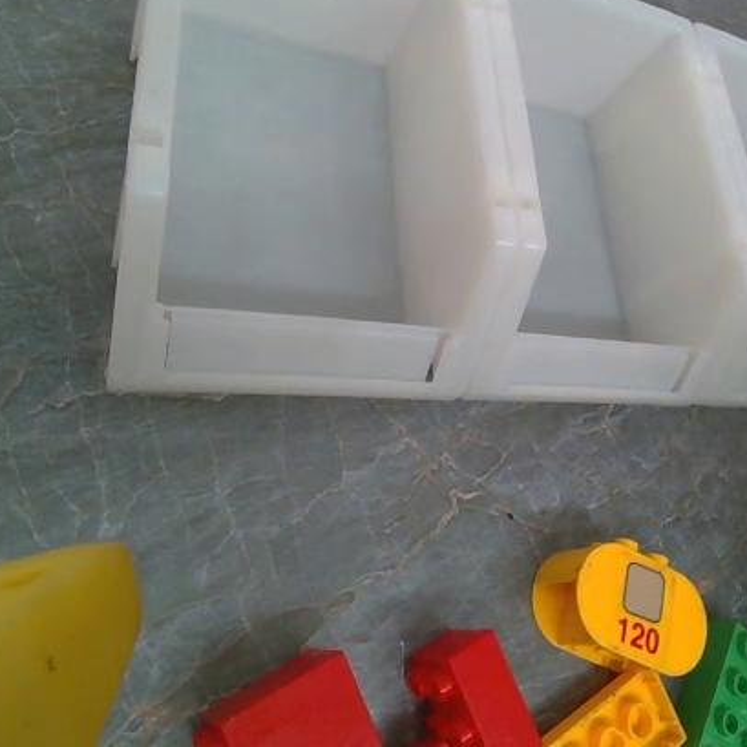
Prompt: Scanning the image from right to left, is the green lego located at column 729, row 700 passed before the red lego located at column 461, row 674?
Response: yes

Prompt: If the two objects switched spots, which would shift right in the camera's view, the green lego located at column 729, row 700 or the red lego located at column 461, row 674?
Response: the red lego

